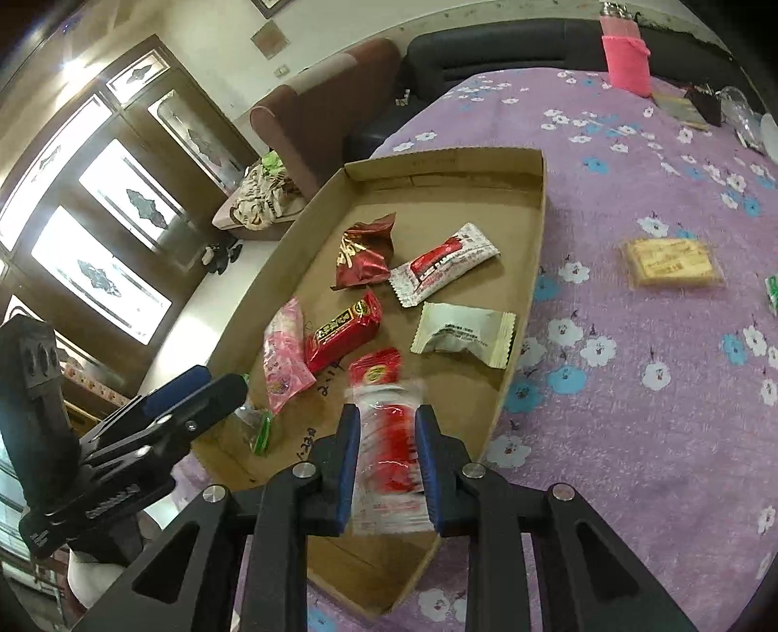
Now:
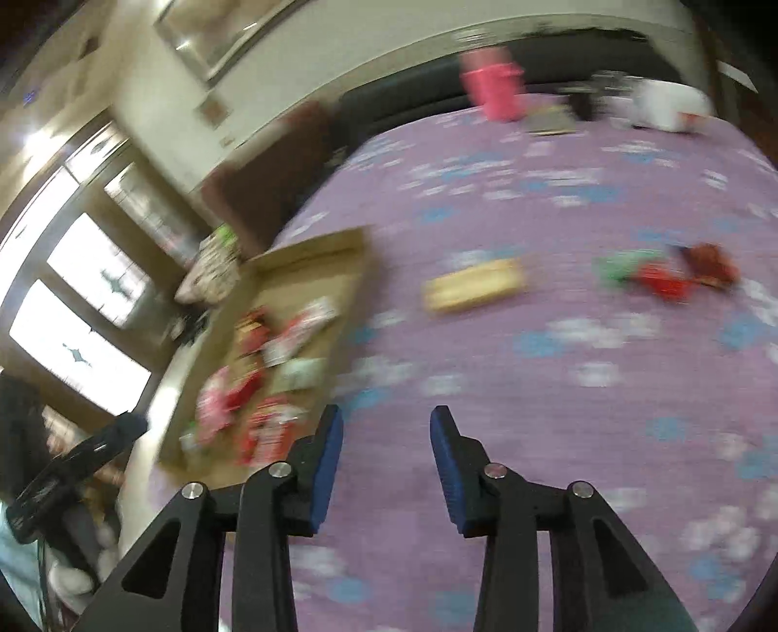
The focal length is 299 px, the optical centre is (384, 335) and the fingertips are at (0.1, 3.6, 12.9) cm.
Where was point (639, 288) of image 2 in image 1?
out of view
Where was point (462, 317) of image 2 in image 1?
[662, 295]
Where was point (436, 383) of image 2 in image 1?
[647, 373]
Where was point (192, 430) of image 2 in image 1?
[250, 390]
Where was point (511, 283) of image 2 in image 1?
[712, 271]
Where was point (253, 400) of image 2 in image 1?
[357, 357]
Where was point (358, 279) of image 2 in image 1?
[532, 212]
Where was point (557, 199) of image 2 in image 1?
[714, 194]
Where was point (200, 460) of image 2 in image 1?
[260, 437]
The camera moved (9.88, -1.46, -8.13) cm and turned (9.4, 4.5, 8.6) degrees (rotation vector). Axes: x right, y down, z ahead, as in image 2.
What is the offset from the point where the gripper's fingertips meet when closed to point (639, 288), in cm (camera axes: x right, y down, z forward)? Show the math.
In image 1: out of view, so can't triangulate
Estimated depth ~ 15.8 cm
Right of the camera ~ 18.7 cm
Down from the camera ~ -3.5 cm
Offset = (right, down, depth) - fingertips = (18.7, -3.5, 15.8) - (0.1, 3.6, 12.9) = (18.6, -7.1, 2.9) cm
Between the fingers? no
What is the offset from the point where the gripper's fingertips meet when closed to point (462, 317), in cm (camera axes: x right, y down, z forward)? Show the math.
In image 1: (662, 295)
Lens distortion: too large to triangulate
Estimated depth ~ 22.3 cm
Right of the camera ~ 6.0 cm
Down from the camera ~ -1.4 cm
Offset = (right, down, depth) - fingertips = (6.0, -1.4, 22.3) - (0.1, 3.6, 12.9) = (5.9, -5.0, 9.4) cm
Between the fingers? no
